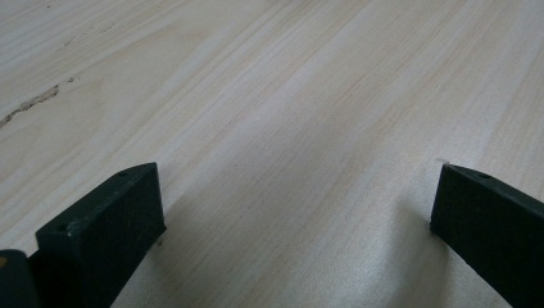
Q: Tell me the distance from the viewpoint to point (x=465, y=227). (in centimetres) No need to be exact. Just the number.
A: 7
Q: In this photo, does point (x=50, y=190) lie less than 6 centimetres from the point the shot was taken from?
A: No
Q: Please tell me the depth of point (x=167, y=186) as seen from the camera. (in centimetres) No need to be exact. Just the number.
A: 10
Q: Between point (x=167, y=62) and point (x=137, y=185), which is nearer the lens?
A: point (x=137, y=185)
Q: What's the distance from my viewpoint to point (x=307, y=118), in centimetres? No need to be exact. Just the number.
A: 12
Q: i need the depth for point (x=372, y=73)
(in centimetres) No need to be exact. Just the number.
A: 13
